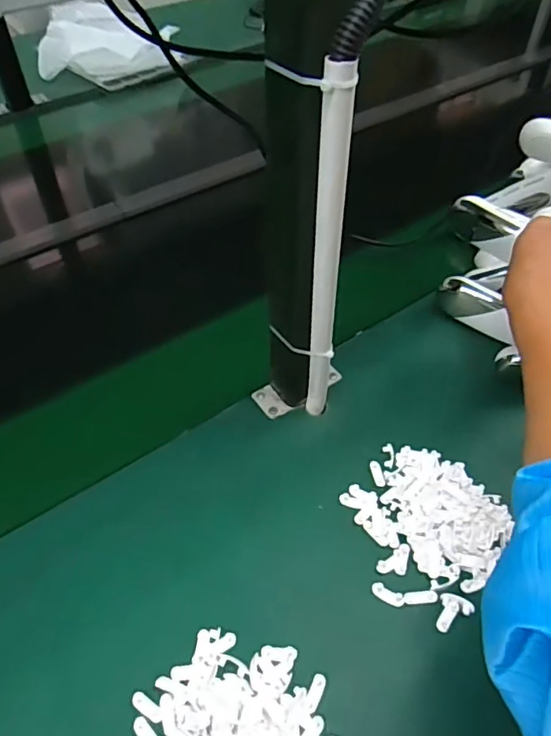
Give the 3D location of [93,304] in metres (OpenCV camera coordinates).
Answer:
(-0.488, -0.170, 1.463)

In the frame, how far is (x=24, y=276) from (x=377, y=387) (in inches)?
42.69

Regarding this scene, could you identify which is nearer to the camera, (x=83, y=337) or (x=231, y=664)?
(x=231, y=664)

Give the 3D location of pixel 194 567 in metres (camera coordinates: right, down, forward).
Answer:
(-0.072, 0.179, 0.491)

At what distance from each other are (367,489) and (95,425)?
0.314 metres

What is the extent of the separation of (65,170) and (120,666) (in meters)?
2.198

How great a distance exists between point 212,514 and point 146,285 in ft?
3.505

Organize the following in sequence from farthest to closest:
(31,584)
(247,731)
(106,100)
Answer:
(106,100) → (31,584) → (247,731)

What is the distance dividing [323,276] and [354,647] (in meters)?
0.305

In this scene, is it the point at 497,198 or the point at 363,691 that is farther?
the point at 497,198

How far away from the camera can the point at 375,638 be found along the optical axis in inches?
17.69

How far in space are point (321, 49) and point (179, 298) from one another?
1226mm

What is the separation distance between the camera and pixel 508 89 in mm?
2182

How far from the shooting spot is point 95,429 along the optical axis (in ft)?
2.050

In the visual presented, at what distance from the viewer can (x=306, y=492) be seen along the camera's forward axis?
1.754 feet

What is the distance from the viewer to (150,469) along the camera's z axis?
56.1 cm

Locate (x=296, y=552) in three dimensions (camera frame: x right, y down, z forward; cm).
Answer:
(1.9, 16.7, 49.6)

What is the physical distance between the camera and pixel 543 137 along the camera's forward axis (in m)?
0.656

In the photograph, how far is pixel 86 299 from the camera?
4.766ft

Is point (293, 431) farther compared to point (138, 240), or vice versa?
point (138, 240)

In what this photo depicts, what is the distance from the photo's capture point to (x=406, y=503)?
51.9 centimetres

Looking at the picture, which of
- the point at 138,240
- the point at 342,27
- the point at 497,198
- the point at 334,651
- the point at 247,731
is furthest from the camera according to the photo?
the point at 138,240

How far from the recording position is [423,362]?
2.097 ft
